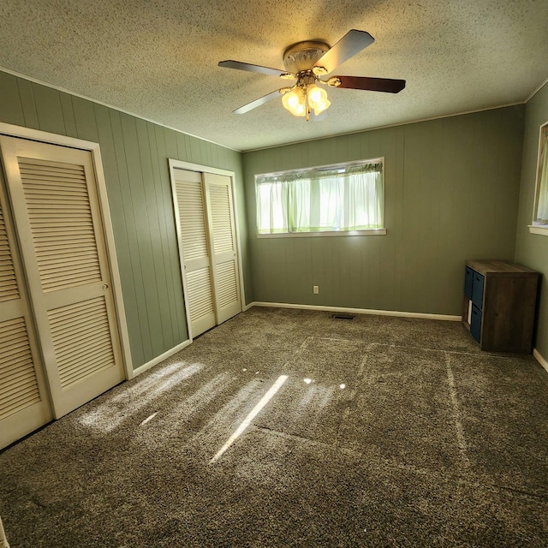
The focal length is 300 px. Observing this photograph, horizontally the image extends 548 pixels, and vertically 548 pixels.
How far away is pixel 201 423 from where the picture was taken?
218cm

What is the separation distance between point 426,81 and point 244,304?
3.58 m

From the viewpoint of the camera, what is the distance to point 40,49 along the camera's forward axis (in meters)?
1.78

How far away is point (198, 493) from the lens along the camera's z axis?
1606mm

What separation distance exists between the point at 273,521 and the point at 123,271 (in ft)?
7.65

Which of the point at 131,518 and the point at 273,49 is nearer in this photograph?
the point at 131,518

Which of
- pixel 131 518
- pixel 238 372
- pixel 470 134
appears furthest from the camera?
pixel 470 134

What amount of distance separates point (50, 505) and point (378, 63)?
11.3 feet

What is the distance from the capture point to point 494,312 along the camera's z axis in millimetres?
2908

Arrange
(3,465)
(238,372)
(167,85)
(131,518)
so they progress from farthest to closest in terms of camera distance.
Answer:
(238,372) > (167,85) > (3,465) > (131,518)

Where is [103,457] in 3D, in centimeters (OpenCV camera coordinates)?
(-109, 117, 191)

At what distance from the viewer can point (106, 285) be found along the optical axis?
268 centimetres

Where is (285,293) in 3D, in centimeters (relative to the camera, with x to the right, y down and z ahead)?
(19, 31, 487)

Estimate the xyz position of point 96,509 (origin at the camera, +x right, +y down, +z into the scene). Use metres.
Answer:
(-0.92, 1.22, 1.55)

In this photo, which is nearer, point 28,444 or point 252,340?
point 28,444

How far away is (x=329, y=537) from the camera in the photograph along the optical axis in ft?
4.42

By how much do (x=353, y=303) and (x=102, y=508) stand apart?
3.60 meters

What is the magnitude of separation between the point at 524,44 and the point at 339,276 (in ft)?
9.73

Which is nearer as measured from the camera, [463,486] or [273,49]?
[463,486]

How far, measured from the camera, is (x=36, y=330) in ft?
7.10

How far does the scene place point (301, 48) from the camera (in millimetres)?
1889

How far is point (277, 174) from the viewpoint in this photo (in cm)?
457

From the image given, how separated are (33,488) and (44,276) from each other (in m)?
1.34
